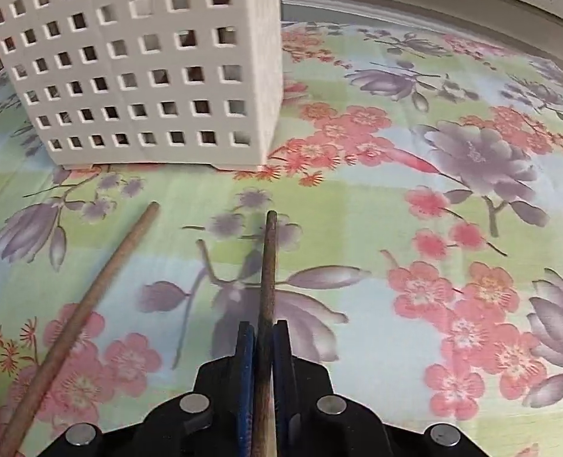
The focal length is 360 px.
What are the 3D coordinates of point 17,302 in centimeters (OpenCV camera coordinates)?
(-13.2, 3.6, 14.4)

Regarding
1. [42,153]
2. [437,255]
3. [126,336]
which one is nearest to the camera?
[126,336]

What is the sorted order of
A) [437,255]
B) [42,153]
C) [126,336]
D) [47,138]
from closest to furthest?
1. [126,336]
2. [437,255]
3. [47,138]
4. [42,153]

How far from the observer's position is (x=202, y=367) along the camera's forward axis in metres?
0.093

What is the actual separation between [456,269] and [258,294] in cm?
8.8

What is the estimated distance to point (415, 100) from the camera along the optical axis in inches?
9.53

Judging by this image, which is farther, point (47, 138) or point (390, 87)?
point (390, 87)

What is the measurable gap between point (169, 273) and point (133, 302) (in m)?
0.020

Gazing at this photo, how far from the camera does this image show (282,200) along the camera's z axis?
0.586 feet

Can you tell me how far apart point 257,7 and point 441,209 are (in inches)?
5.04

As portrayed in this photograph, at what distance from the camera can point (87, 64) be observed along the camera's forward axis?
0.144 meters

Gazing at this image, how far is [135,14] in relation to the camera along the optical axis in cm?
12.5

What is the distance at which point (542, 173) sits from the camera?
192 millimetres

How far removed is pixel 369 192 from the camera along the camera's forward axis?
180 millimetres

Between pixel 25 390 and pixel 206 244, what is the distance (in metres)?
0.108

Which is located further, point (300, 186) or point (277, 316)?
point (300, 186)

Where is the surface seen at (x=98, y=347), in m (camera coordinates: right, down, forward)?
(-0.075, 0.048, 0.130)

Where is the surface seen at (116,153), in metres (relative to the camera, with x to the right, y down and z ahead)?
(-0.094, -0.044, 0.189)

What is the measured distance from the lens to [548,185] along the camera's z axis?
18.4cm

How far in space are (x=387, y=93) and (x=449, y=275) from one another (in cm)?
15.8

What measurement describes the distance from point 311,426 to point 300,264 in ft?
0.282

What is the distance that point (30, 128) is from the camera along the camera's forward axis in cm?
25.5
